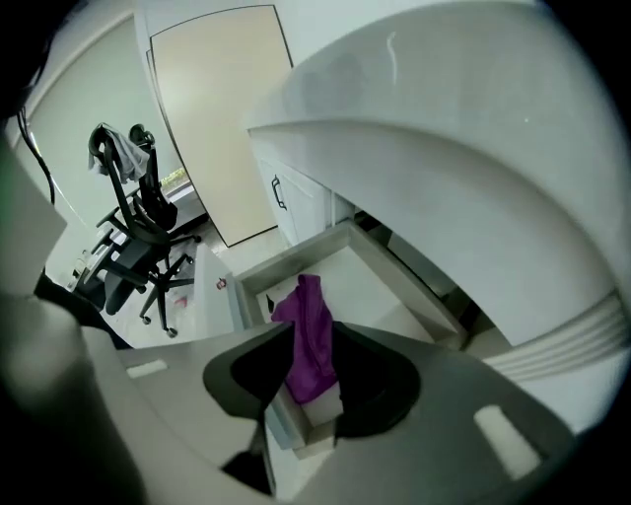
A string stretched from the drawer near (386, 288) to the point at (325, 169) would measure 8.4 inches.
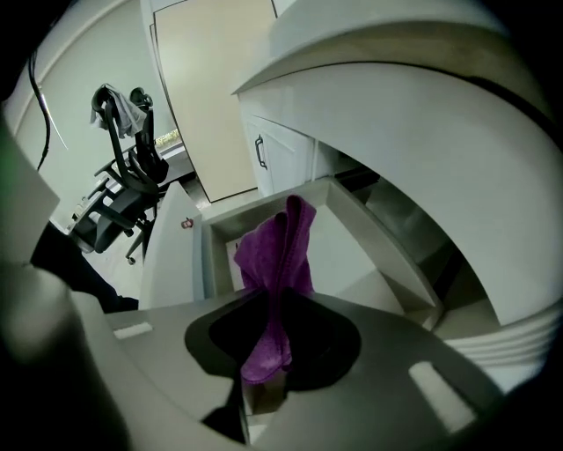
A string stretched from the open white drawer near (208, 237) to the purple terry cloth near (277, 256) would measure 4.9 inches.
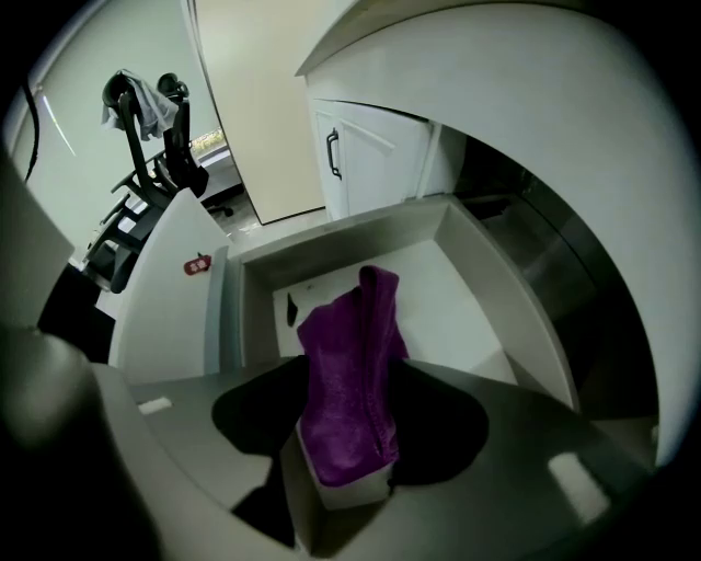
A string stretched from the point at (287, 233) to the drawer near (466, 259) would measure 41.8 inches.
